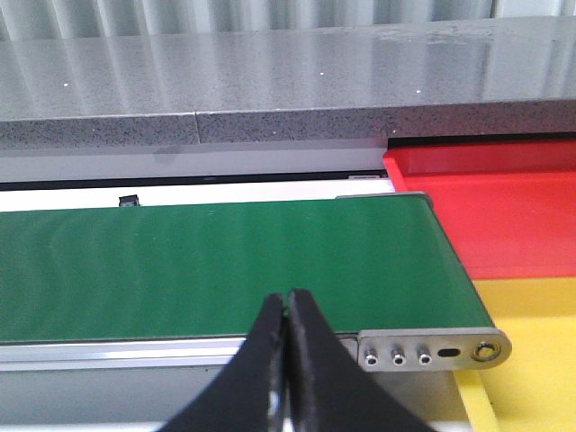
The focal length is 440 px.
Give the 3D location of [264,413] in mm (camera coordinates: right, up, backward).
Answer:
(-3, -30, -65)

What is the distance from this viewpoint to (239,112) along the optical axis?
503 mm

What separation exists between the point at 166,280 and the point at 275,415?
0.238 meters

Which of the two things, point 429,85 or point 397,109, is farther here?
point 429,85

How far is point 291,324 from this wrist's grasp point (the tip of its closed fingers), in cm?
2.3

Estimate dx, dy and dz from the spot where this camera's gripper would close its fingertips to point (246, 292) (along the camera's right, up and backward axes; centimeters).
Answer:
(-2.7, -2.2, -15.8)

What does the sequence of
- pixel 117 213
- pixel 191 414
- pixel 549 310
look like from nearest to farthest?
pixel 191 414
pixel 549 310
pixel 117 213

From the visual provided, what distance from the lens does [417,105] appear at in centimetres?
48.7

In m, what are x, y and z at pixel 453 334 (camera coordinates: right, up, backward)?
(0.088, -0.068, -0.235)

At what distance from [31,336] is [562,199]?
0.498 m

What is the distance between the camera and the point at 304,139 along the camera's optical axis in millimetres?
516

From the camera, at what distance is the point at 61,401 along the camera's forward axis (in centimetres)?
27.0

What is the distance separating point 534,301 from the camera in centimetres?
32.7

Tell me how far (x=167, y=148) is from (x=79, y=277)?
27.0 centimetres

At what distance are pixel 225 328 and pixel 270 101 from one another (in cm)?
34.1

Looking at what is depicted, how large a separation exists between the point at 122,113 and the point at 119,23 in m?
0.606

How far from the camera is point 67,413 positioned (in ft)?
0.906

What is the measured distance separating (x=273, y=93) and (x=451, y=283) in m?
0.362

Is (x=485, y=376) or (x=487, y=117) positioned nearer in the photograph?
(x=485, y=376)

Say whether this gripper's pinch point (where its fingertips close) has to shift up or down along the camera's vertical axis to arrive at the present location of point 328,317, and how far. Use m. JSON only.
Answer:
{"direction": "down", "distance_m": 0.031}

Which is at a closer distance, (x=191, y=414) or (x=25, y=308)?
(x=191, y=414)

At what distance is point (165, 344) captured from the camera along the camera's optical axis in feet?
0.807

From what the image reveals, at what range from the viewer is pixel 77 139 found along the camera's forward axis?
529mm

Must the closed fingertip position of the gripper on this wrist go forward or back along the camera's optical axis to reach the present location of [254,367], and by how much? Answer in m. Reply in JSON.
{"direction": "back", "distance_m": 0.038}

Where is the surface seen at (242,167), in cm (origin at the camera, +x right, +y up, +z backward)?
(-5.4, 4.8, -55.9)

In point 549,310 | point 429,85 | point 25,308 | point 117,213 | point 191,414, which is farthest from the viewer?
point 429,85

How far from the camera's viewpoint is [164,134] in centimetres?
52.1
